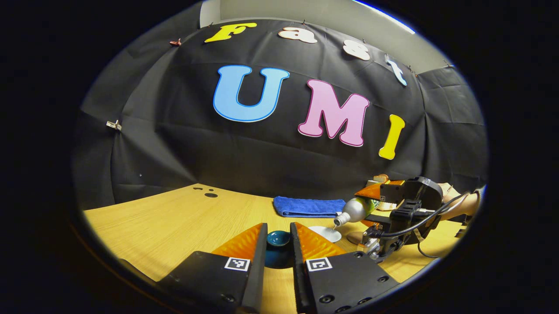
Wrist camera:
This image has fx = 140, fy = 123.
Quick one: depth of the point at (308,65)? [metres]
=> ~0.595 m.
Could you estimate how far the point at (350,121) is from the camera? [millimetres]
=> ~670 mm.
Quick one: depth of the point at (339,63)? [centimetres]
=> ~63.9 cm.
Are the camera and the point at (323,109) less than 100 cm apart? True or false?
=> True.
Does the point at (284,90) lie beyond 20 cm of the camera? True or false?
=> True.
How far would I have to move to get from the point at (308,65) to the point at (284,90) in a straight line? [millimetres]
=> ~248 mm.
